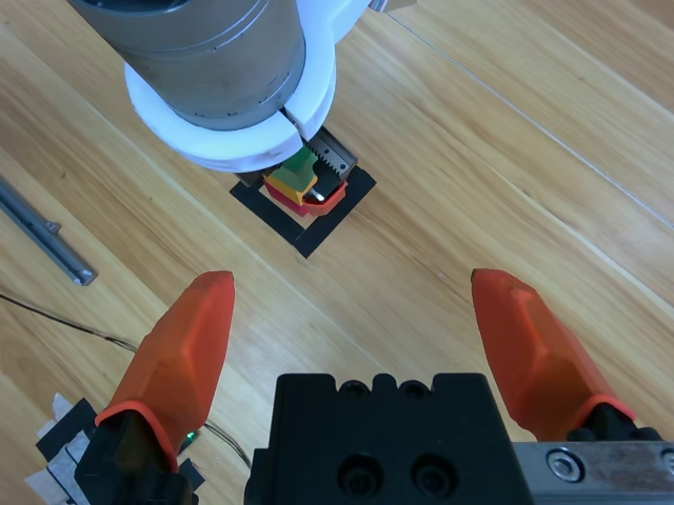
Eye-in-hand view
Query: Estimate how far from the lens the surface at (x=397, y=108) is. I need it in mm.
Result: Estimated at 418 mm.
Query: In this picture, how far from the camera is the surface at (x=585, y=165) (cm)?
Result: The surface at (x=585, y=165) sits about 40.6 cm away.
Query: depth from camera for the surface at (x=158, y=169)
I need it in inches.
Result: It's 16.0 in away.
